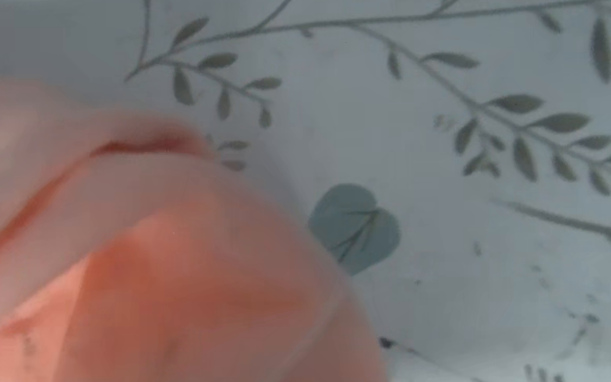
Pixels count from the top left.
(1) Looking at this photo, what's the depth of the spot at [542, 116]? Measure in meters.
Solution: I'd estimate 0.123 m.
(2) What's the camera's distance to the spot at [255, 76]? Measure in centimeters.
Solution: Roughly 11.3 cm.
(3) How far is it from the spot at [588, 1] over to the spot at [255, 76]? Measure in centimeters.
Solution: Approximately 7.0 cm.
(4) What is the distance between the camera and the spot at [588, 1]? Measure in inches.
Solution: That's 4.9 in.
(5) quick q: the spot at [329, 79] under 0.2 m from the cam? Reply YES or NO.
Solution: YES
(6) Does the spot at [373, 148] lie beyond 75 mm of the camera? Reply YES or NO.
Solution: YES
